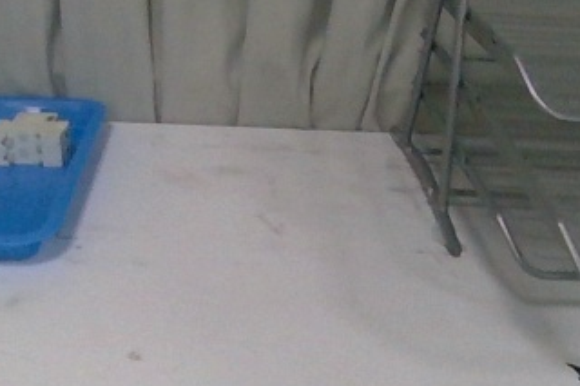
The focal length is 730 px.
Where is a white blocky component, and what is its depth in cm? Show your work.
Location: (31, 136)
Opposite edges: (29, 163), (31, 108)
Size in the image = √((31 − 29)² + (163 − 108)²) = 55 px
Actual size ≈ 5.7 cm
Distance from the camera = focal length × actual size / size in the image = 730 × 5.7 / 55 = 75.7 cm
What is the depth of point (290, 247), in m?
0.622
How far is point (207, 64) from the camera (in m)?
0.801
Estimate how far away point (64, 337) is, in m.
0.510
